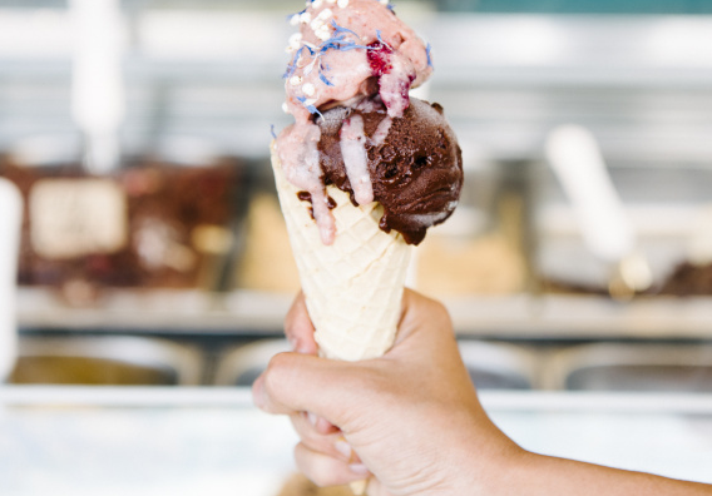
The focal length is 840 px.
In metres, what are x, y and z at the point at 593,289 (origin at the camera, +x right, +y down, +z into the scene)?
(0.80, 0.14, 2.86)

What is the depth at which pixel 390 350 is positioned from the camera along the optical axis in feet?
4.09

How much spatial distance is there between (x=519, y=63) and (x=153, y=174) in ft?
4.84

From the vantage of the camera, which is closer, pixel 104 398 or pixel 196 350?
pixel 104 398

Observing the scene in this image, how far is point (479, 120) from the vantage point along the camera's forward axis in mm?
3413

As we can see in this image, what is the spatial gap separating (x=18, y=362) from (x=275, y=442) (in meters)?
1.20

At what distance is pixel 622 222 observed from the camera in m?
3.08

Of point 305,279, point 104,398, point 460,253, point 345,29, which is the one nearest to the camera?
point 345,29

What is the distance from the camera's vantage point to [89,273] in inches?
109

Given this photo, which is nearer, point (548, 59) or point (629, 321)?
point (629, 321)

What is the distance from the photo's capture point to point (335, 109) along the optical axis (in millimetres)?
1067

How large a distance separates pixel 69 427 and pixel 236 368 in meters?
0.83

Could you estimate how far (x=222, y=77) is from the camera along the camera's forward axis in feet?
11.2

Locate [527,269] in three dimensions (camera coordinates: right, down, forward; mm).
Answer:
(607, 77, 2997)

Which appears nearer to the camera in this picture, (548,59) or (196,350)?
(196,350)

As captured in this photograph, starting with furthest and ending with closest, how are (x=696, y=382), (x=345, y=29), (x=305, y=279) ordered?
(x=696, y=382) → (x=305, y=279) → (x=345, y=29)

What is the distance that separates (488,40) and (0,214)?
2.09 m

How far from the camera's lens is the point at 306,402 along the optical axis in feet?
3.74

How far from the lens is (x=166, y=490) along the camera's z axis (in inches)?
63.2

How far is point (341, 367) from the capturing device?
1.16m

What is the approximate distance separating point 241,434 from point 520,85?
82.6 inches

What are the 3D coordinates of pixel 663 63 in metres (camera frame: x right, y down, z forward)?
(1.19, -0.72, 3.24)

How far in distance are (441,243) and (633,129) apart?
91 centimetres
